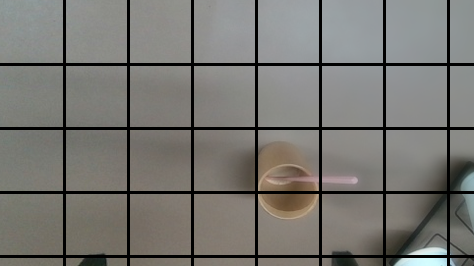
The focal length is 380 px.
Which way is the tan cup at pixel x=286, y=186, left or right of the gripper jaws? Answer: Right
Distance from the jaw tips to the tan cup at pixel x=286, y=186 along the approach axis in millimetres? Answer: 395 mm
